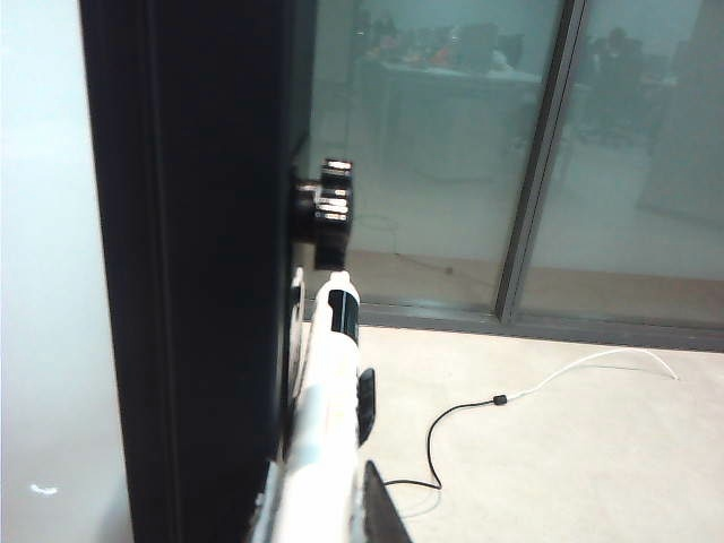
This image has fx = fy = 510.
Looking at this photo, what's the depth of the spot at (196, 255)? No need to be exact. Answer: around 0.09 m
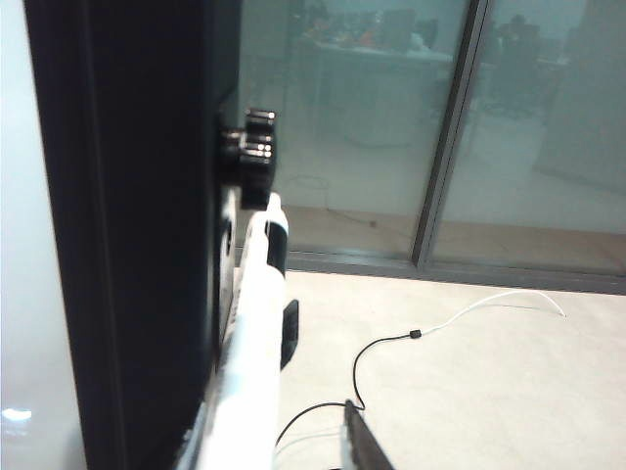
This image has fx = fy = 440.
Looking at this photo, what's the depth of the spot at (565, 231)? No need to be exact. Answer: around 1.81 m
